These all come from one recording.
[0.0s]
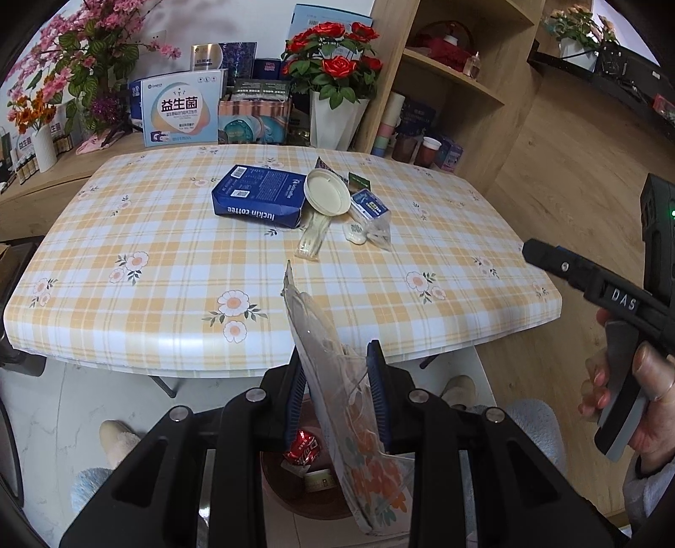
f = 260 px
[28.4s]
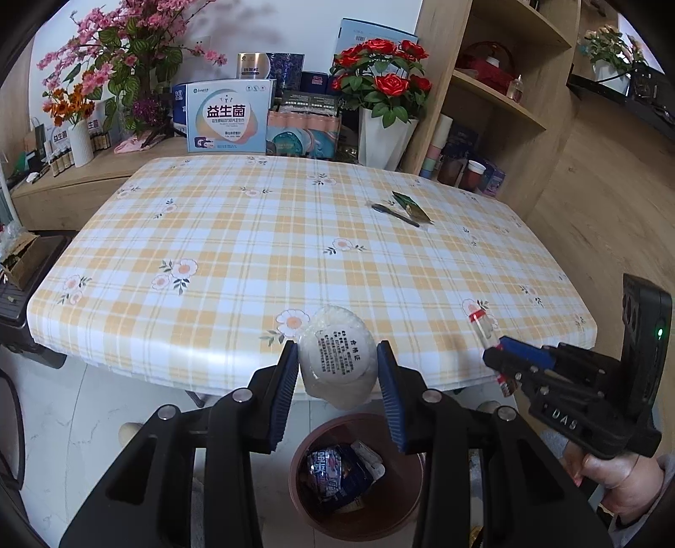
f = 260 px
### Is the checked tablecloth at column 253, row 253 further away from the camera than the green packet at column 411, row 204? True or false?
false

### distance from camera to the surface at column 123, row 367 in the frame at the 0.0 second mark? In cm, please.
22.7 cm

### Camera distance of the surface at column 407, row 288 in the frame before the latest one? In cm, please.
37.7 cm

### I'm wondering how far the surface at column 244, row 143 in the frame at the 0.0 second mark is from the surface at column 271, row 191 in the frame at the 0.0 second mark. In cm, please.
36.3 cm

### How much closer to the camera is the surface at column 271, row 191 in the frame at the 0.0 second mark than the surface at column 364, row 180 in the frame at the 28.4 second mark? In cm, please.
20.5 cm

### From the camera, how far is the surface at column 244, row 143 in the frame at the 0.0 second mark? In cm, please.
62.4 cm

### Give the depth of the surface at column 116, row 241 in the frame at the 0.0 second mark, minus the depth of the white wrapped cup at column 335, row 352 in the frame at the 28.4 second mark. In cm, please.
18.9 cm

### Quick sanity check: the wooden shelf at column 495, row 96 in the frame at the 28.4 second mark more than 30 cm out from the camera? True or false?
true

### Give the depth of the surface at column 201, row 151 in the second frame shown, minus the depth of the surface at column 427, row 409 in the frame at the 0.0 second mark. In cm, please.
60.9 cm

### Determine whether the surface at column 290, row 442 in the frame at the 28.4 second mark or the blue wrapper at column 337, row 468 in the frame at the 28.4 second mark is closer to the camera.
the blue wrapper at column 337, row 468 in the frame at the 28.4 second mark

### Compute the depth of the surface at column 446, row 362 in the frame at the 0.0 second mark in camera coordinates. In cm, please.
87.7 cm

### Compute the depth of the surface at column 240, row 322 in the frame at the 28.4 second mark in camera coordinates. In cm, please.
27.9 cm

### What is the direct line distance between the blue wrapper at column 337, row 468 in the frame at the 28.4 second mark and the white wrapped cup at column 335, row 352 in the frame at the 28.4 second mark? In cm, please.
52.5 cm

